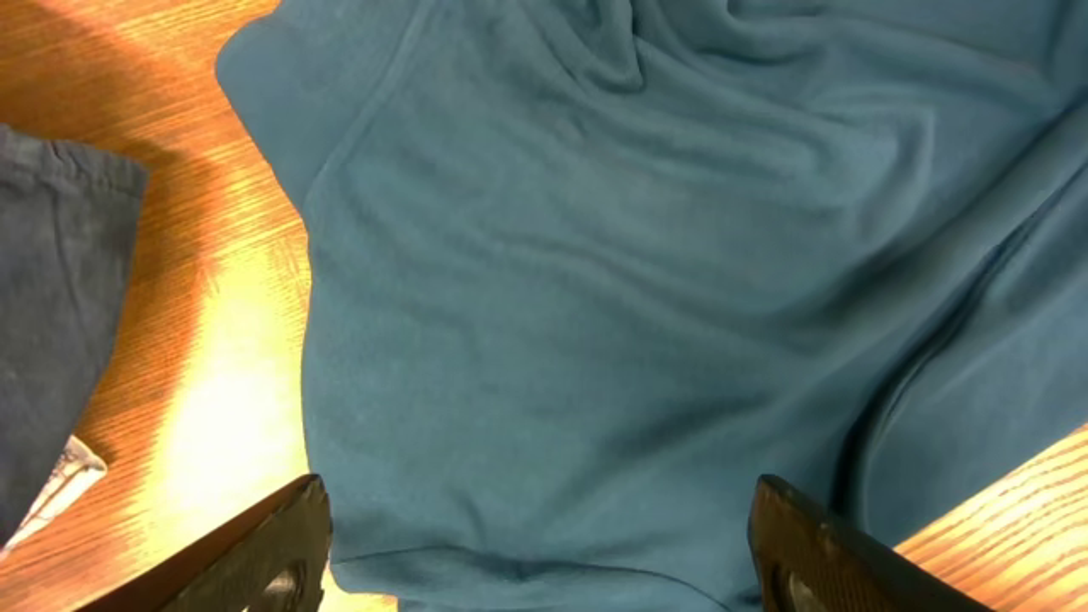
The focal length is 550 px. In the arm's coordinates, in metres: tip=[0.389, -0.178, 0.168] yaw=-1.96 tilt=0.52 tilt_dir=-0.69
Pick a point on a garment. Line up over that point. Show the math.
Garment: pixel (697, 221)
Spot straight below the gripper: (481, 388)
Error right in the picture ≈ 0.112 m
Error up in the picture ≈ 0.086 m
Picture right, in the arm's axes = (cos(yaw), sin(yaw)) = (cos(-1.96), sin(-1.96)) = (-0.379, -0.925)
Picture up, in the arm's axes = (-sin(yaw), cos(yaw)) = (0.925, -0.379)
Move = error right × picture right + error up × picture up = 0.112 × (-0.379, -0.925) + 0.086 × (0.925, -0.379) = (0.037, -0.136) m
Target = tip + move = (0.389, -0.178) + (0.037, -0.136) = (0.426, -0.314) m
Length of the move = √(0.037² + (-0.136)²) = 0.141 m
Lined up already (within 0.02 m)? 0.141 ≥ 0.02, so no
